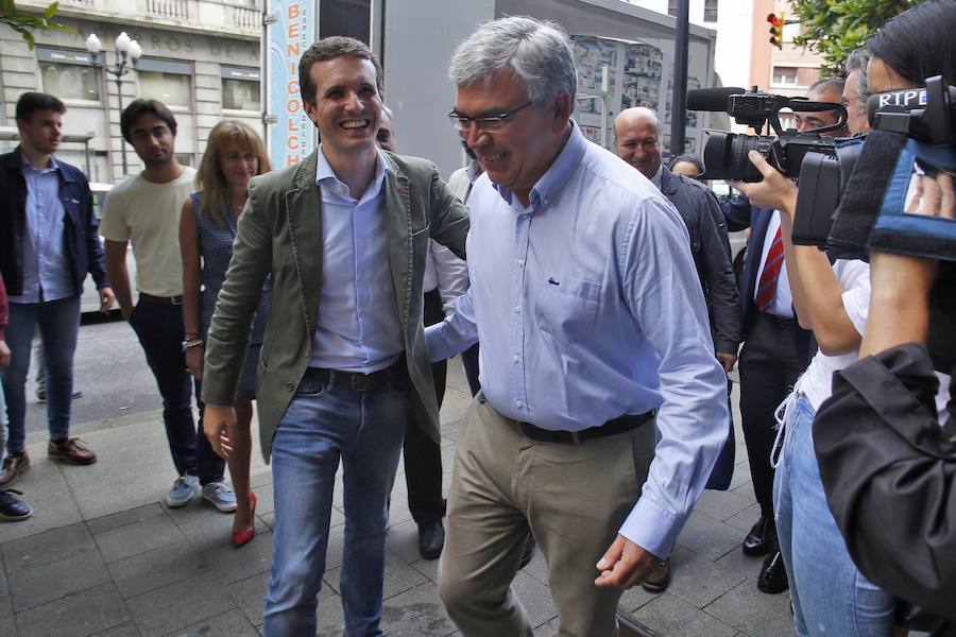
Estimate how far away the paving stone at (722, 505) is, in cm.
410.9
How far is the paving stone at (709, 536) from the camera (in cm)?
372.9
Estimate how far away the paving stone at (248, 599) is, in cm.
315.6
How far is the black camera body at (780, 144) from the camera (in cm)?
180.7
